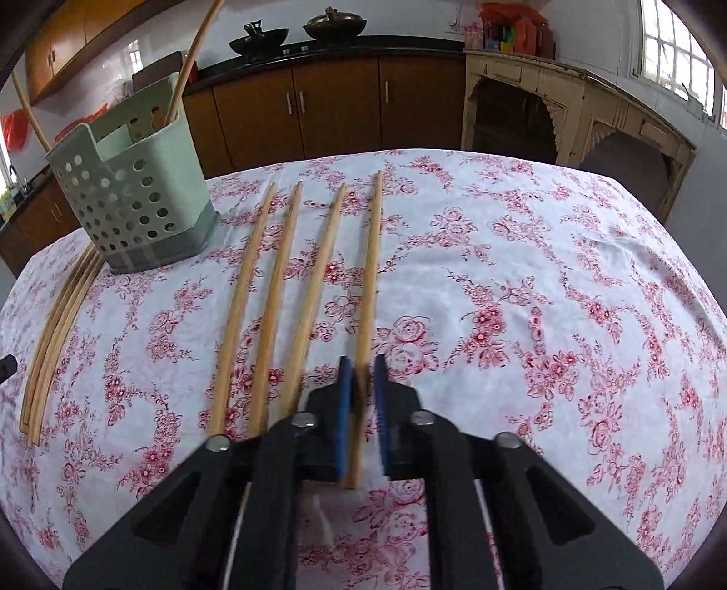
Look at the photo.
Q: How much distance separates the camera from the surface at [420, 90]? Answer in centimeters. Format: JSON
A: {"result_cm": 101.4}
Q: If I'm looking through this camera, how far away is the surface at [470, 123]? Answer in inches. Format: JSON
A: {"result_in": 41.7}
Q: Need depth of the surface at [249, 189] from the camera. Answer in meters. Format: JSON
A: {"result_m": 0.256}
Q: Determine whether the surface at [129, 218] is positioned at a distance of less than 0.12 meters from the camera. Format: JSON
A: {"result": false}
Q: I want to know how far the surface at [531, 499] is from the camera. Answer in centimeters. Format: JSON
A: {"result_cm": 4.3}
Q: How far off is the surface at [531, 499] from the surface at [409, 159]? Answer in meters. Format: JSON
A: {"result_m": 0.309}
